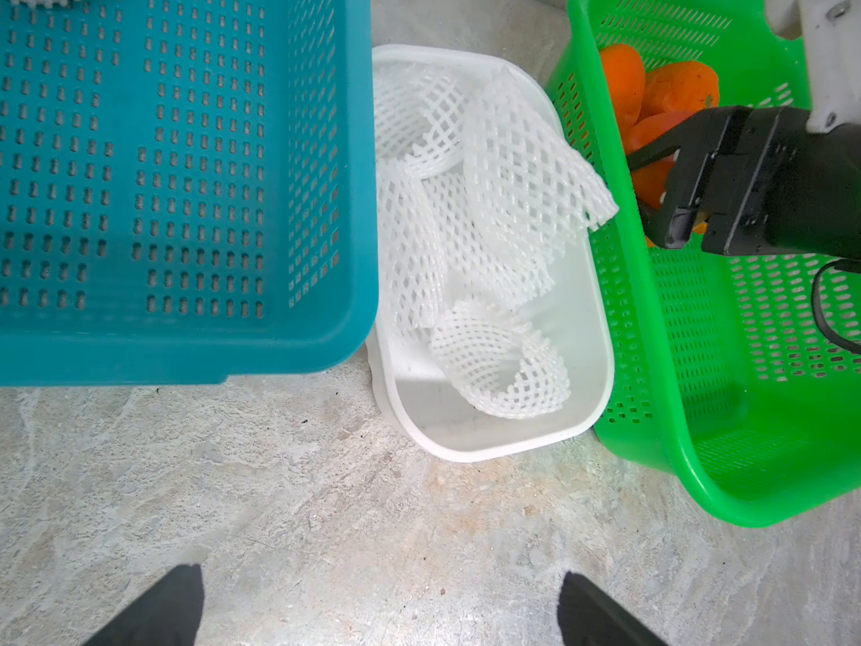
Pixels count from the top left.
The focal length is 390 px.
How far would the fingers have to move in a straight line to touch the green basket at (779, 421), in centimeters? 44.0 cm
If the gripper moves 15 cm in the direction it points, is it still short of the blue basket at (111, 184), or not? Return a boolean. True
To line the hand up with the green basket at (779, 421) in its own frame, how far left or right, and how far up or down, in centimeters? Right: 35.9 cm and down: 11.8 cm
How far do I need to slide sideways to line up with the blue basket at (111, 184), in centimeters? Left: 16.6 cm
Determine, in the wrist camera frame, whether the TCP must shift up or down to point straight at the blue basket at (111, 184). Up
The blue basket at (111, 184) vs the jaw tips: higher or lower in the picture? Higher
